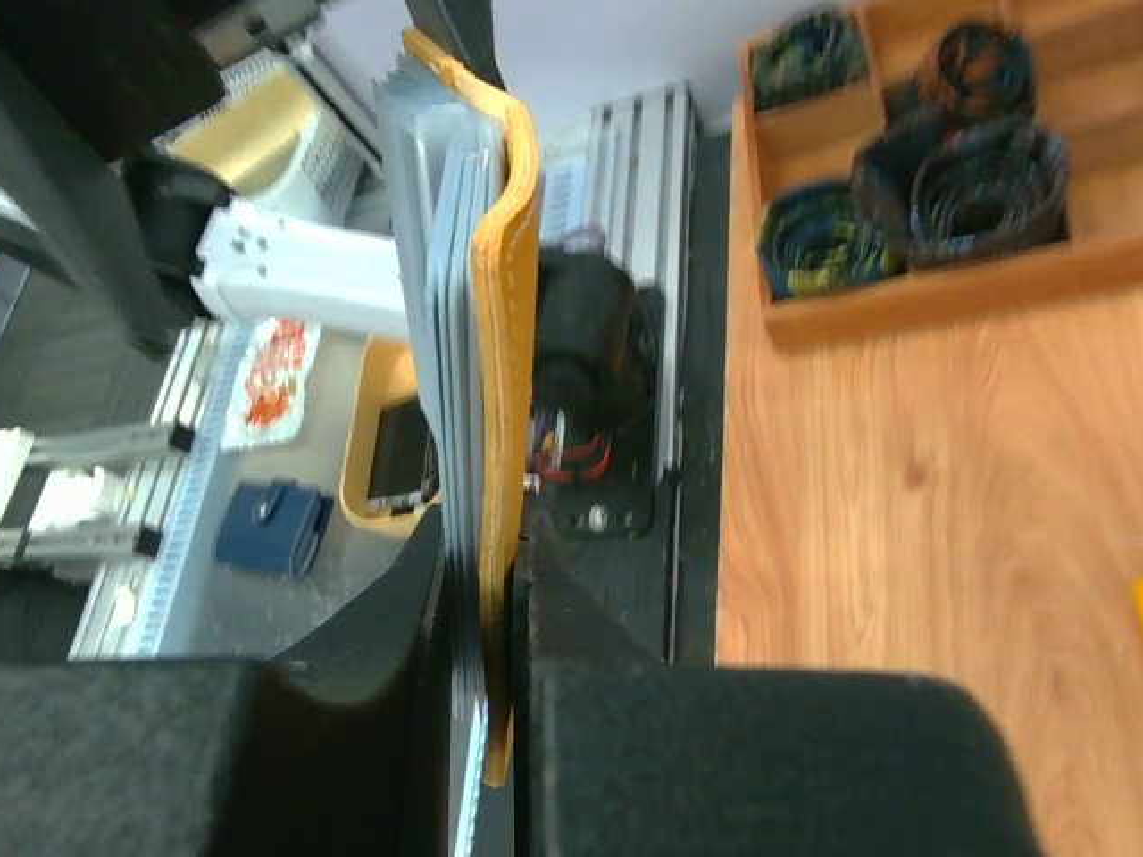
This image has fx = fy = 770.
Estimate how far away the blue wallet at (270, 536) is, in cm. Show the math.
Real size ≈ 7.7 cm
Edge pixels: (261, 570), (286, 480)
Apparent size = sqrt((286 - 261)^2 + (570 - 480)^2) = 93 px
Distance = focal length * real size / apparent size = 770 * 7.7 / 93 = 63.8 cm
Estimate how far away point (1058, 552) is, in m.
0.398
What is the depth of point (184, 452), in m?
0.773
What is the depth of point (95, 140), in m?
0.196
